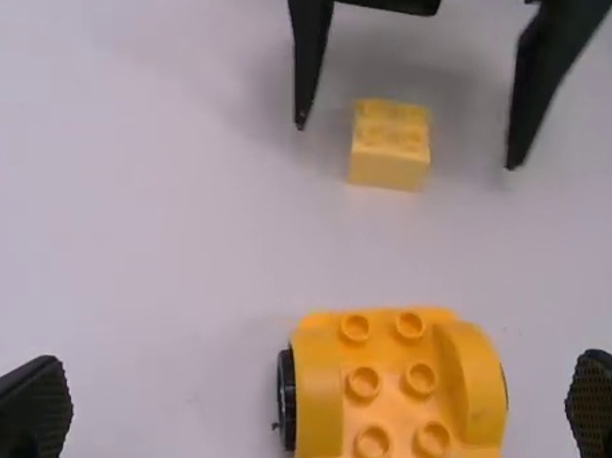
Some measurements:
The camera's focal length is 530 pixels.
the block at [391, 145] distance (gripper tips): 13.3cm
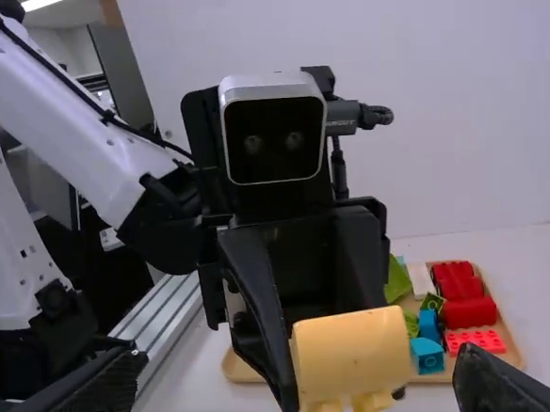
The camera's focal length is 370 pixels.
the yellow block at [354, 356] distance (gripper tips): 1.7cm
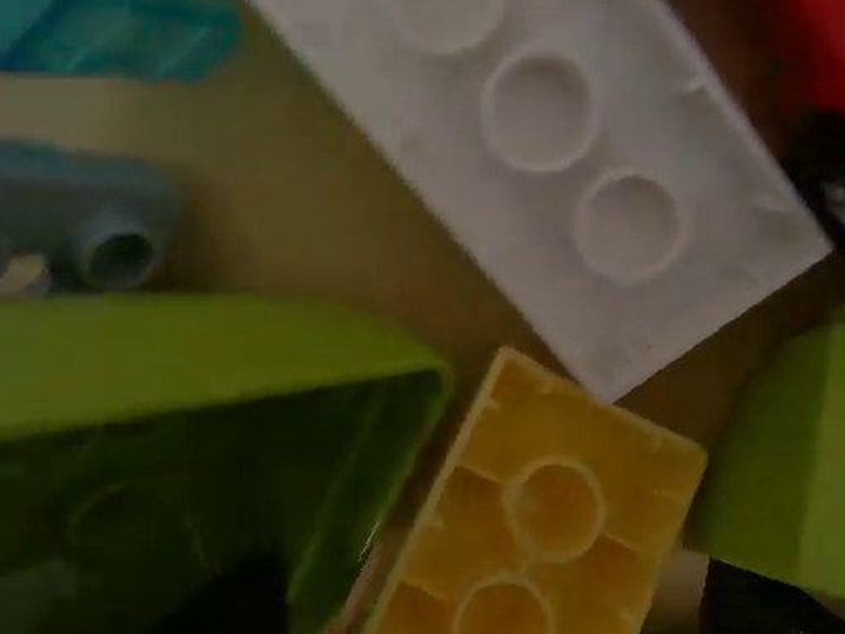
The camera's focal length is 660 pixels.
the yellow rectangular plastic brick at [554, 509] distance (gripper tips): 1.5cm
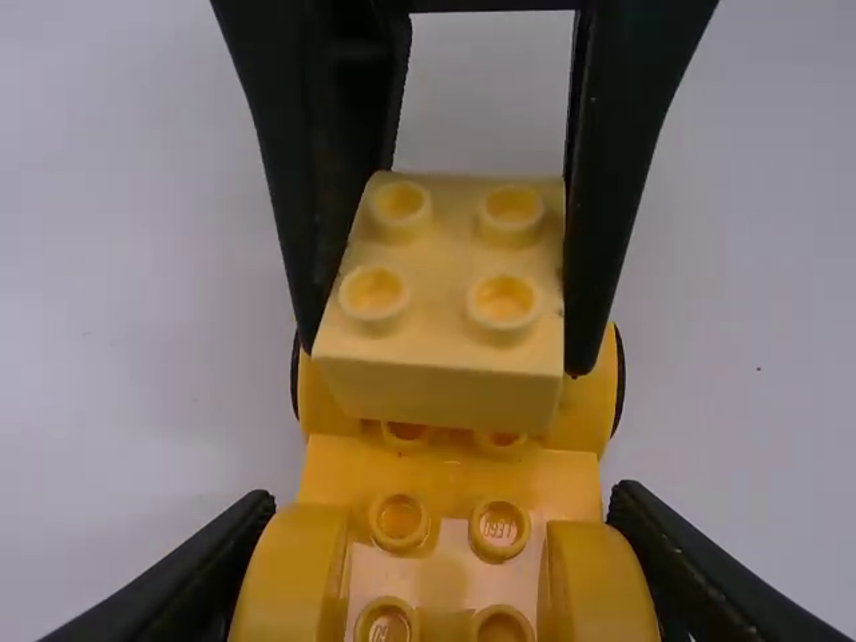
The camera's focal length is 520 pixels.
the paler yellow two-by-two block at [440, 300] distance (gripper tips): 4.4cm
